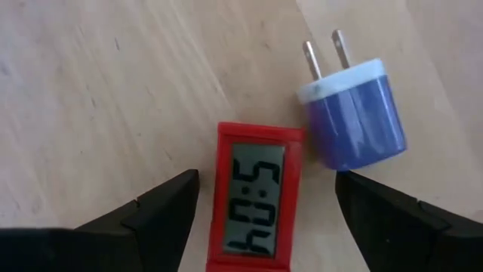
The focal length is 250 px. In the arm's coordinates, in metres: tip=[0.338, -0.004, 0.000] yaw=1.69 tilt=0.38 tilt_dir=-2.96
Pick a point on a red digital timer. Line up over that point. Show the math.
Red digital timer: pixel (253, 204)
Going straight down, the gripper lands at: (266, 177)
Gap right in the image ≈ -0.006 m
Gap up in the image ≈ -0.010 m
Image right, in the arm's axes = (cos(yaw), sin(yaw)) = (cos(1.69), sin(1.69)) = (-0.119, 0.993)
Image up, in the arm's axes = (-sin(yaw), cos(yaw)) = (-0.993, -0.119)
Move = gap right × image right + gap up × image up = -0.006 × (-0.119, 0.993) + (-0.010) × (-0.993, -0.119) = (0.011, -0.005) m
Goal = tip + move = (0.338, -0.004) + (0.011, -0.005) = (0.349, -0.009) m
Length of the move = √(0.011² + (-0.005)²) = 0.012 m
Lined up already (within 0.02 m)? 0.012 < 0.02, so yes
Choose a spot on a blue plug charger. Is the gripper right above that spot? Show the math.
Blue plug charger: pixel (351, 113)
Going straight down, the gripper lands at: (266, 177)
Gap right in the image ≈ 0.028 m
Gap up in the image ≈ 0.026 m
Image right, in the arm's axes = (cos(yaw), sin(yaw)) = (cos(1.69), sin(1.69)) = (-0.119, 0.993)
Image up, in the arm's axes = (-sin(yaw), cos(yaw)) = (-0.993, -0.119)
Move = gap right × image right + gap up × image up = 0.028 × (-0.119, 0.993) + 0.026 × (-0.993, -0.119) = (-0.029, 0.025) m
Goal = tip + move = (0.338, -0.004) + (-0.029, 0.025) = (0.309, 0.021) m
Length of the move = √((-0.029)² + 0.025²) = 0.038 m
Lined up (within 0.02 m)? 0.038 ≥ 0.02, so no
